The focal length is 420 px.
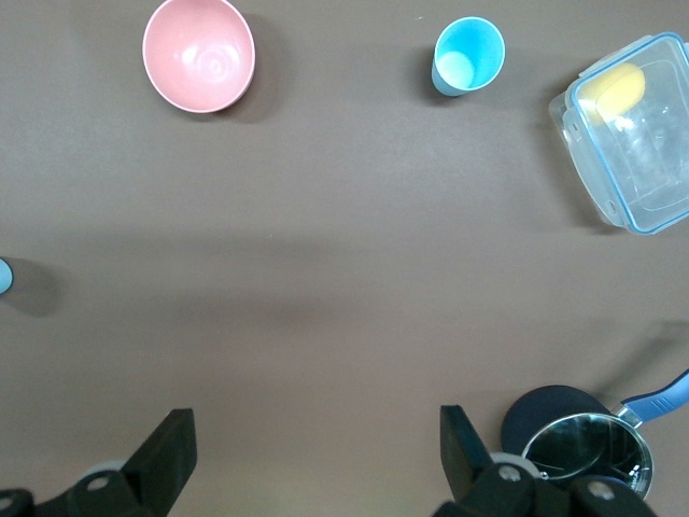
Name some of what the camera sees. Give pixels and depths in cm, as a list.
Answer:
- brighter blue cup (467, 56): 51.6 cm

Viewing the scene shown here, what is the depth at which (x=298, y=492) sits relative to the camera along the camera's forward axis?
642 millimetres

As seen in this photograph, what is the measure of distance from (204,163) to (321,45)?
0.217m

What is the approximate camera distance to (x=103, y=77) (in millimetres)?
545

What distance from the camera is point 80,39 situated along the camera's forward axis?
1.764ft

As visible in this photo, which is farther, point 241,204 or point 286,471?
point 286,471

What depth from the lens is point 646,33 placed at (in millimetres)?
515

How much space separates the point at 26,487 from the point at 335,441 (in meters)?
0.501

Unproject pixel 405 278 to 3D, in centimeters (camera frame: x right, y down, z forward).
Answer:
(8.0, 2.5, 57.8)

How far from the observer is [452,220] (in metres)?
0.562

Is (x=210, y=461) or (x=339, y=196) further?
(x=210, y=461)

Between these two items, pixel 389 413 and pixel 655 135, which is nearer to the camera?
pixel 655 135

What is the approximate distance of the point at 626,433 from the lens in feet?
1.743

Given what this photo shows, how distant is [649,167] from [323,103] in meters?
0.406

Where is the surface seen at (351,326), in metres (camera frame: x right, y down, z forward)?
(0.006, 0.095, 0.592)

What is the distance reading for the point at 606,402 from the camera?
60.0cm

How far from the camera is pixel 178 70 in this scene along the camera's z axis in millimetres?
517

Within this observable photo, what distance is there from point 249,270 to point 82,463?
41.7 cm
